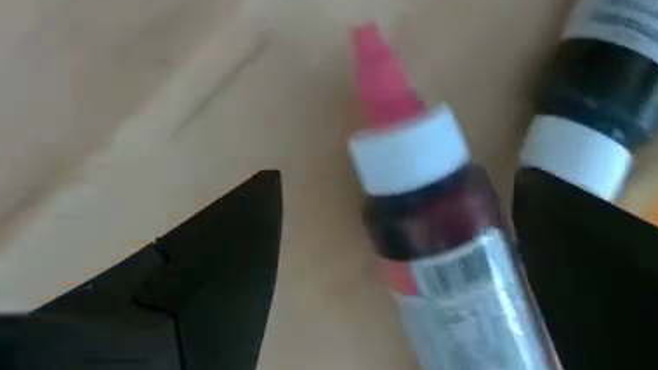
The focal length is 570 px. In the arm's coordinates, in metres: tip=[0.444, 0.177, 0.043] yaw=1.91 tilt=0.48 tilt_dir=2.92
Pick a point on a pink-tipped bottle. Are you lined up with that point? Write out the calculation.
Pink-tipped bottle: pixel (434, 226)
Where the gripper would land: (376, 186)
Gap right in the image ≈ 0.013 m
Gap up in the image ≈ -0.009 m
Image right, in the arm's axes = (cos(yaw), sin(yaw)) = (cos(1.91), sin(1.91)) = (-0.333, 0.943)
Image up, in the arm's axes = (-sin(yaw), cos(yaw)) = (-0.943, -0.333)
Move = gap right × image right + gap up × image up = 0.013 × (-0.333, 0.943) + (-0.009) × (-0.943, -0.333) = (0.004, 0.015) m
Goal = tip + move = (0.444, 0.177) + (0.004, 0.015) = (0.448, 0.192) m
Distance to move = √(0.004² + 0.015²) = 0.016 m
Lined up (within 0.02 m)? 0.016 < 0.02, so yes
